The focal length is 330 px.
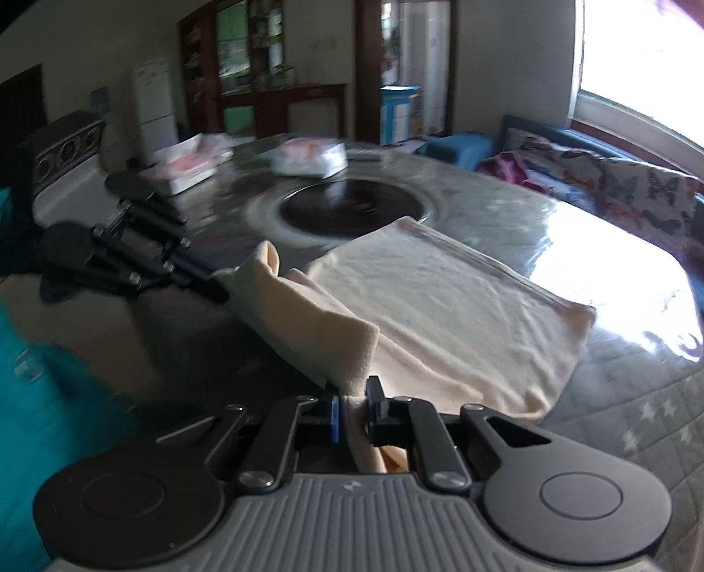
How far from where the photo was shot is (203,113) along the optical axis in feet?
11.651

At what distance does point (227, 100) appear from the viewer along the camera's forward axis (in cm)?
228.9

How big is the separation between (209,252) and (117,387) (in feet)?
0.735

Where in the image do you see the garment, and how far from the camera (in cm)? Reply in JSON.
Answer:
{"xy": [440, 298], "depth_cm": 32.0}

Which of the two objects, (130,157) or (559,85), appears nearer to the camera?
(559,85)

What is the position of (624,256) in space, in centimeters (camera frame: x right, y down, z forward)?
(46.9, -8.3, 41.3)

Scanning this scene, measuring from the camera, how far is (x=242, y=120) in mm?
3580

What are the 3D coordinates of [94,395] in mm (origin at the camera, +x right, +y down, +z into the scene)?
(-243, 86, 227)

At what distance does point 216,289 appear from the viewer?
22.7 centimetres

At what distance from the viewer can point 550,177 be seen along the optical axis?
1441 mm

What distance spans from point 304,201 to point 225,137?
1.296 feet

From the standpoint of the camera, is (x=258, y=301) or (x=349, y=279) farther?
(x=349, y=279)

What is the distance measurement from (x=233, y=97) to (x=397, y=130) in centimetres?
183.5

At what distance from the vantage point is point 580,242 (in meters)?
0.437

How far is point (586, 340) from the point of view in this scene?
275 mm

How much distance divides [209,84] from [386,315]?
4686 mm

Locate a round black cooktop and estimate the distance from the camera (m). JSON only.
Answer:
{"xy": [352, 210], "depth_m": 0.499}

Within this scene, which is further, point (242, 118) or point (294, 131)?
point (242, 118)

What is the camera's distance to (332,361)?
15.4cm
